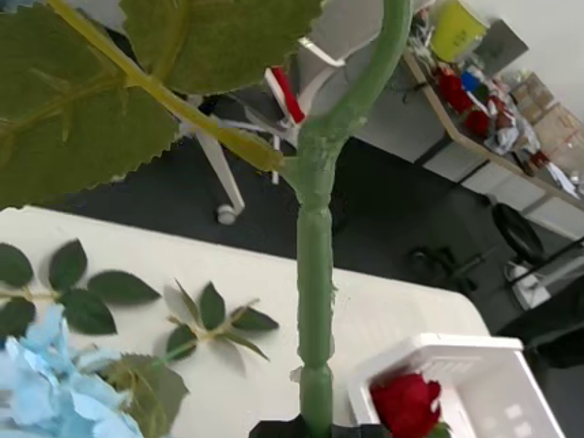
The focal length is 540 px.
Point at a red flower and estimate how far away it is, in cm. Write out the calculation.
Location: (407, 406)
Opposite edges: (381, 419), (438, 396)
Size in the image = √((438 − 381)² + (419 − 396)²) = 61 px
Actual size ≈ 6.7 cm
Depth = focal length × actual size / size in the image = 540 × 6.7 / 61 = 59.3 cm
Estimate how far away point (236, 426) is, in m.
0.498
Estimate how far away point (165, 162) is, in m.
1.810
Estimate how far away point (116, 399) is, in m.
0.355
